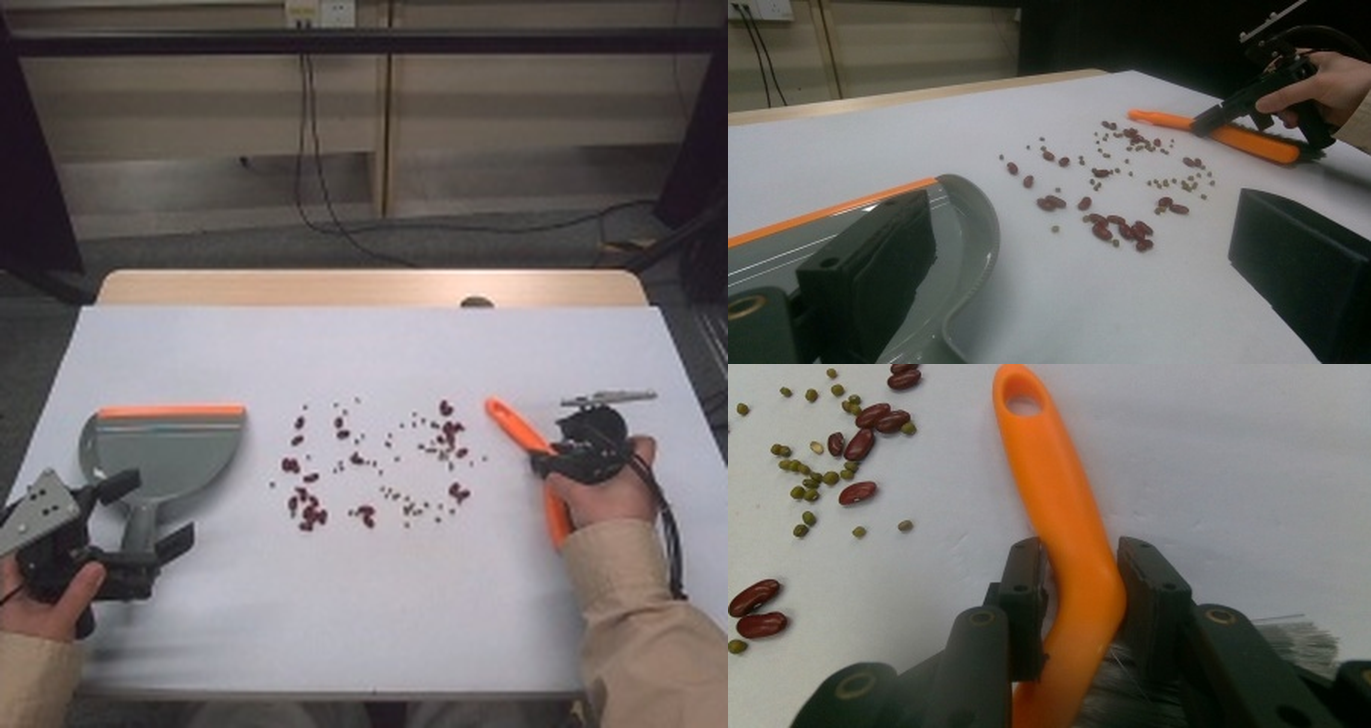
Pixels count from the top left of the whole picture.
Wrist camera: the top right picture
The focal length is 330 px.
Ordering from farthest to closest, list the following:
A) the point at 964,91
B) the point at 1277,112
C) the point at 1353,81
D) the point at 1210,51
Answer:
the point at 1210,51, the point at 964,91, the point at 1277,112, the point at 1353,81

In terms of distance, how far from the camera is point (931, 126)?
35.9cm

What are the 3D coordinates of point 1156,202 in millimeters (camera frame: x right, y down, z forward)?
(94, 18, 286)

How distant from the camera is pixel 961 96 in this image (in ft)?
1.472

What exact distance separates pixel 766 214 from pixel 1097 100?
417mm

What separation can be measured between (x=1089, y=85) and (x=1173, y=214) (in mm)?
356

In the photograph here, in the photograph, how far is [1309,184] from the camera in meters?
0.356

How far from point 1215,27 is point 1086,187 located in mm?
703

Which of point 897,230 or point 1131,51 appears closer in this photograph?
point 897,230

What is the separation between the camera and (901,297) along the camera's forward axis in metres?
0.075

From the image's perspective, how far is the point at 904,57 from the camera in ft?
4.667

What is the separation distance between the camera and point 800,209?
0.224m

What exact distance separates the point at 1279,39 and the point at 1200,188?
0.658 feet

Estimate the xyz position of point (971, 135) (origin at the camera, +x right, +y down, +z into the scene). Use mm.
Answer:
(-82, -49, 352)

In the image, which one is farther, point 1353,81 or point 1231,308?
point 1353,81

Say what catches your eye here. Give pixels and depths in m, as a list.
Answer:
- dustpan (955, 228): 0.226 m

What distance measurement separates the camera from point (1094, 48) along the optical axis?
1.251 m

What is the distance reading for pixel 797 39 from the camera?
1.135m
